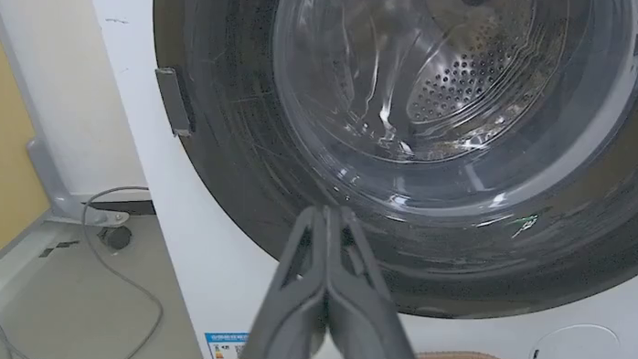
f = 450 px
the holed steel drum at (467, 77) observed depth	45.0 centimetres
depth of the surface at (210, 317)	58.1 centimetres
farther object (the surface at (608, 19) | the surface at (4, 122))	the surface at (4, 122)
nearer the camera, the surface at (263, 148) or the surface at (67, 81)	the surface at (263, 148)
dist the surface at (67, 81) to the holed steel drum at (467, 77)	92.8 centimetres
